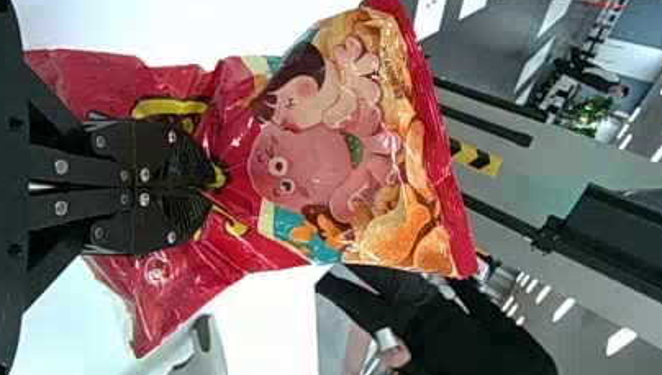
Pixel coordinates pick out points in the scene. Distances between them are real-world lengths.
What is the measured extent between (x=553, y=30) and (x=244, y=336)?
25.883 feet

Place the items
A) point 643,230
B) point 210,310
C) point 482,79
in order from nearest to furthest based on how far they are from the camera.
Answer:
1. point 210,310
2. point 643,230
3. point 482,79

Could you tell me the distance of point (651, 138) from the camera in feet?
26.078

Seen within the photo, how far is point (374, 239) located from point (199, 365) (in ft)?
1.183

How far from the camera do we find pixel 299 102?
18.6cm

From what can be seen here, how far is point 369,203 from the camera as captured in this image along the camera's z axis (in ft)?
0.603

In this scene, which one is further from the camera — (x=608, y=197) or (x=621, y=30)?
(x=621, y=30)

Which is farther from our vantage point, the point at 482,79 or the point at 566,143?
the point at 482,79

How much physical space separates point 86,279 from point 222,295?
207 mm

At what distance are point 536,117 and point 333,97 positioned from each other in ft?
8.104

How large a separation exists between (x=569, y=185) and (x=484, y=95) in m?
0.773

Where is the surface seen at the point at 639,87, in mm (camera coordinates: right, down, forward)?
(9426, -3061, 10878)

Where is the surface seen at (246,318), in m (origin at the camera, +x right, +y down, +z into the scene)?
(-0.139, 0.215, 0.580)

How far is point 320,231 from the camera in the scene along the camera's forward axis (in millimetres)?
189

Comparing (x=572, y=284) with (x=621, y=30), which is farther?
(x=621, y=30)

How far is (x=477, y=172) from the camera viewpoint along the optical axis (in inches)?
89.96

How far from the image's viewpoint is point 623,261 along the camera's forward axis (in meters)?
1.251

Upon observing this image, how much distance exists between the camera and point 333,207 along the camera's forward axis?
0.615 feet

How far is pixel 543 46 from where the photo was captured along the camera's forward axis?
252.60 inches

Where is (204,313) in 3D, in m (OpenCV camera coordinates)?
(-0.170, 0.169, 0.472)

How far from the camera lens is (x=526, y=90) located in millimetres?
7198

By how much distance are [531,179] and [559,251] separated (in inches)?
35.65

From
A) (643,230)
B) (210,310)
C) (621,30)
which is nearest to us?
(210,310)
